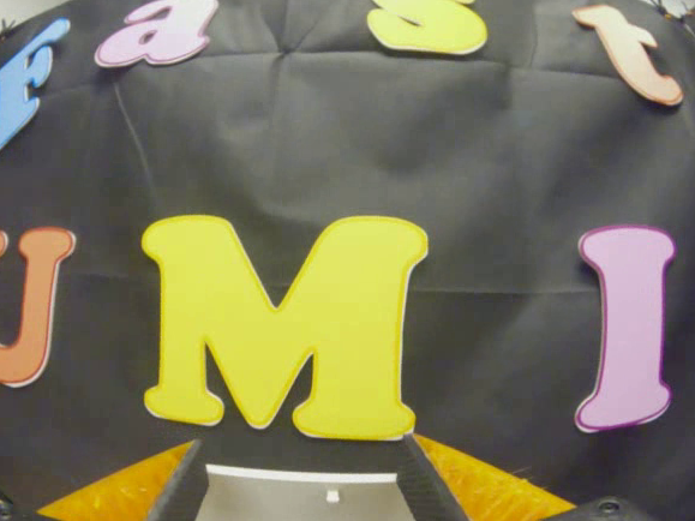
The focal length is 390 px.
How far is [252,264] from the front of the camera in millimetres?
439

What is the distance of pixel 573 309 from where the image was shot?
0.414 m

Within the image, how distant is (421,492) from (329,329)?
0.319m

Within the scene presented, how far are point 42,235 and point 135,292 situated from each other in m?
0.213

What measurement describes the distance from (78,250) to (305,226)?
1.093ft

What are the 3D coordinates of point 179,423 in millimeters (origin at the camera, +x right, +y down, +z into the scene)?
(-215, 239, 421)

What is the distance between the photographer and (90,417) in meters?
0.412

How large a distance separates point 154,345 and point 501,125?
1.865 feet

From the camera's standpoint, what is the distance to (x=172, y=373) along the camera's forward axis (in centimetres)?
42.5

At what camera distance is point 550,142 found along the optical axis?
0.457 meters

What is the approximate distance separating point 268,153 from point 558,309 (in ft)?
1.393

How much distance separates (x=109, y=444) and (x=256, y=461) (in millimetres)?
223

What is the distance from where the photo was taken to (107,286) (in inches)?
17.43

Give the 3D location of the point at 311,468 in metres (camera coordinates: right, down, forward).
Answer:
(-0.039, 0.295, 0.412)

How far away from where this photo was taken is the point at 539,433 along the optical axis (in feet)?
1.289

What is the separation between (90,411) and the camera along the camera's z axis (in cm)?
41.4

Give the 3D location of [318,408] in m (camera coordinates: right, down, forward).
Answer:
(-0.031, 0.197, 0.419)

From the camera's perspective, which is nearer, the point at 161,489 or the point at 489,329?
the point at 161,489

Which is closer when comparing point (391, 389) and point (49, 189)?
point (391, 389)

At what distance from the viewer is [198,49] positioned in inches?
19.61
